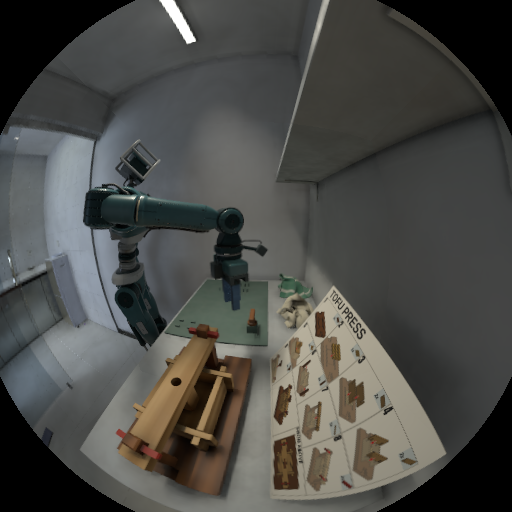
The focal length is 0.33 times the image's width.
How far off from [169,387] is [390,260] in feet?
1.612

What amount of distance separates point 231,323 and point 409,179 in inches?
28.14

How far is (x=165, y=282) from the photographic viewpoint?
1.177m

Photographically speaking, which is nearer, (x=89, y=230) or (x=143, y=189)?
(x=143, y=189)

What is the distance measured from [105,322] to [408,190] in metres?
2.581

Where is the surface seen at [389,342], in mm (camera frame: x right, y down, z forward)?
(271, 176, 240)

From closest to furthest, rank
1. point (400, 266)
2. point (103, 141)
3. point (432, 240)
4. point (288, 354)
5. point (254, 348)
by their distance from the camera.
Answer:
point (432, 240) → point (400, 266) → point (288, 354) → point (254, 348) → point (103, 141)

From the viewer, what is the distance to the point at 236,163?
93.2 centimetres

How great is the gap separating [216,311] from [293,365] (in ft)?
1.527

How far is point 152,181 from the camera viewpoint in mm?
982

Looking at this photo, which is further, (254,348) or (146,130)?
(146,130)

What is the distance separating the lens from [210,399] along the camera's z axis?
0.782 feet

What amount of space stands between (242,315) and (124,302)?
561 mm

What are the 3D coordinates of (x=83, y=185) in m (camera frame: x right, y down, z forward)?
(-1.732, -0.708, 0.970)

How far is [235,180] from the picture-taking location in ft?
3.152

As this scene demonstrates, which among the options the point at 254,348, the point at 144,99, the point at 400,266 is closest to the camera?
the point at 400,266

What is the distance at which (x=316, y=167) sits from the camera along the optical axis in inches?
19.95

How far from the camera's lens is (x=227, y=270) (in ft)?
1.184

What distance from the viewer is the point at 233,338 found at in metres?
0.559

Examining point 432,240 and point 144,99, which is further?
point 144,99

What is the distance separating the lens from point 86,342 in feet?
3.490

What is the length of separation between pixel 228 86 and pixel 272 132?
20.92 inches

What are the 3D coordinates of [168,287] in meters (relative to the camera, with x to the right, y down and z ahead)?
(-0.677, 0.244, 1.187)
